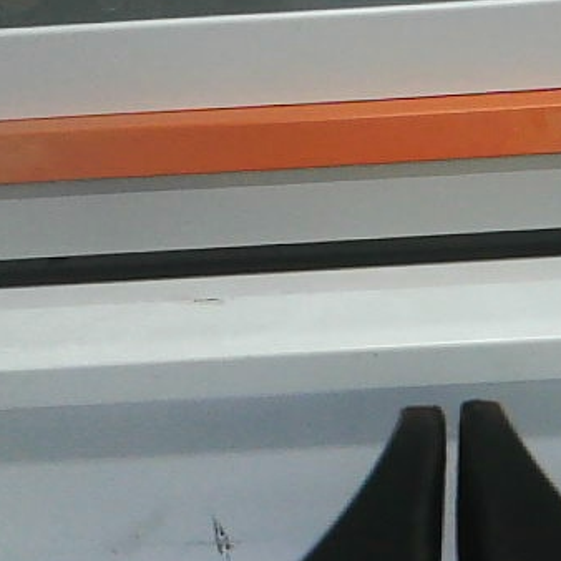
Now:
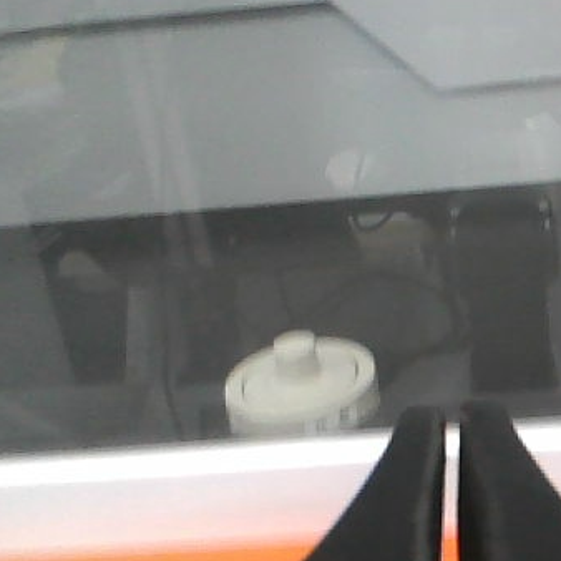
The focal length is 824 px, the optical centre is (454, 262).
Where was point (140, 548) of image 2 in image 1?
[101, 112]
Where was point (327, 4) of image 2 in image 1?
out of view
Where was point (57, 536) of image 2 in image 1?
[27, 100]
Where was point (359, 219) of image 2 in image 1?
hidden
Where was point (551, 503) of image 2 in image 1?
on the gripper
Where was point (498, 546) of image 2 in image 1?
on the gripper
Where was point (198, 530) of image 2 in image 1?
[152, 97]
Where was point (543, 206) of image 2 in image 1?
hidden
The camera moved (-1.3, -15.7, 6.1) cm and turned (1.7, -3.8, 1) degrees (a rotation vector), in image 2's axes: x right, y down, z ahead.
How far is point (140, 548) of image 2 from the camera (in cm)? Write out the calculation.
In image 1: (101, 112)
Lens distortion: small
With the camera's turn undone = (101, 112) rotated by (-1.7, 3.8, -1) degrees = (163, 146)
Disparity in y = 146 - 548 = -402 px
Pixels from centre = 146 - 262 = -116 px
Depth = (focal length × move down - pixels from centre × move ahead) / disparity = (824 × (-15.7) - (-116) × 6.1) / (-402) = (-12936.8 - (-707.6)) / (-402) = -12229.2 / (-402) = 30.4 cm
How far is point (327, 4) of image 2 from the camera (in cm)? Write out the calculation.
In image 1: out of view, so can't triangulate
Depth ≈ 91.9 cm
